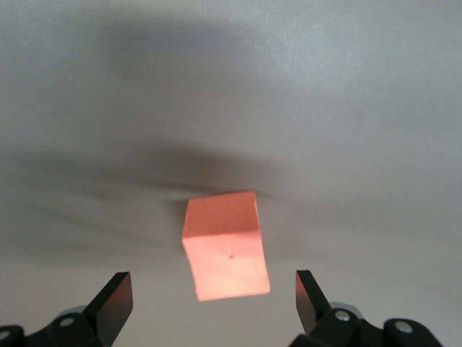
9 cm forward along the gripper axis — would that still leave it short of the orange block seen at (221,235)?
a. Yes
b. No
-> b
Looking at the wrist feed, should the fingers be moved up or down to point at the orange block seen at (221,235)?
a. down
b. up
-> b
